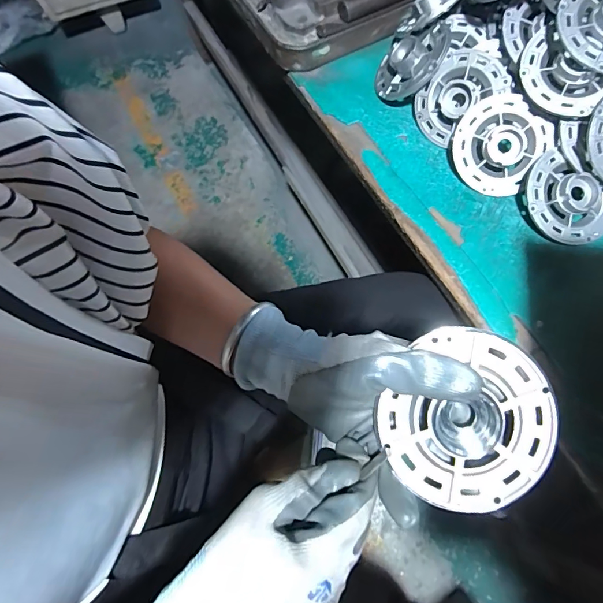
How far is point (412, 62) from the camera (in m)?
0.515
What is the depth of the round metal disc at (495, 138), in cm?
47.7
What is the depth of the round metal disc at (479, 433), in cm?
26.3
